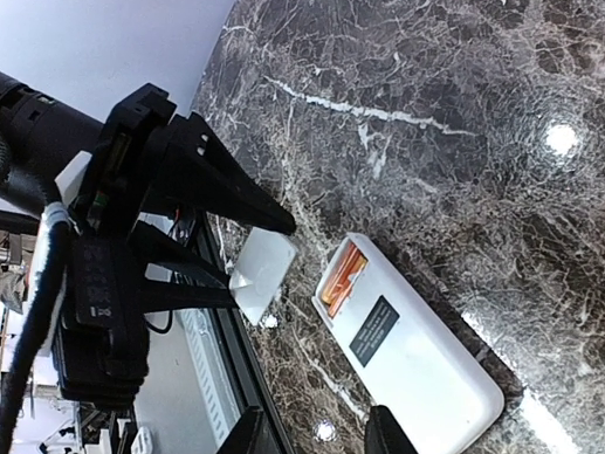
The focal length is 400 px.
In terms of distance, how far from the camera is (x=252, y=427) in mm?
81

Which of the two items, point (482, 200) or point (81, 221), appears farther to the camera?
point (482, 200)

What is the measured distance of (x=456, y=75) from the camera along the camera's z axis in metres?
0.196

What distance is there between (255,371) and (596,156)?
0.296 metres

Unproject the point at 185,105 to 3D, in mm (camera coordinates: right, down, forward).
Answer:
(-208, -213, 669)

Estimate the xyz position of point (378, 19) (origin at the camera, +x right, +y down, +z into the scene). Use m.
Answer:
(0.054, -0.149, 0.258)

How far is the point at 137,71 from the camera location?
606 mm

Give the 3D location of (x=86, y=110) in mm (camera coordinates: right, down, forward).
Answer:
(-378, -200, 610)

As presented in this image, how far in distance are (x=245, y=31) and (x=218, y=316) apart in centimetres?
36.6

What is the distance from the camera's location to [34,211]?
0.154 meters

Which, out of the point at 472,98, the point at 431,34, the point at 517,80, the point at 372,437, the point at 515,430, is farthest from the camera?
the point at 431,34

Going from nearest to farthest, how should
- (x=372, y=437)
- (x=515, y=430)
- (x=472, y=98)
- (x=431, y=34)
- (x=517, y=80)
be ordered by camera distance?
(x=372, y=437), (x=515, y=430), (x=517, y=80), (x=472, y=98), (x=431, y=34)

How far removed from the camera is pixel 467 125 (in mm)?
187

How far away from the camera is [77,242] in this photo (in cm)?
11.5

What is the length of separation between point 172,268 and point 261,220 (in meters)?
0.071

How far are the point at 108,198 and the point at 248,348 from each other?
22.9cm

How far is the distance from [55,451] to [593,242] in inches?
153.31

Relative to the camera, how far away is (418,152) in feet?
0.700

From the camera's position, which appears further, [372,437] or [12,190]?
[12,190]

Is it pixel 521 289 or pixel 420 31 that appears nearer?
pixel 521 289

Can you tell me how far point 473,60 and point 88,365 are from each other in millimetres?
216

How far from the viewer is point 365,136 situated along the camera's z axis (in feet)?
0.831

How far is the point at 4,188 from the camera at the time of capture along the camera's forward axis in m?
0.146
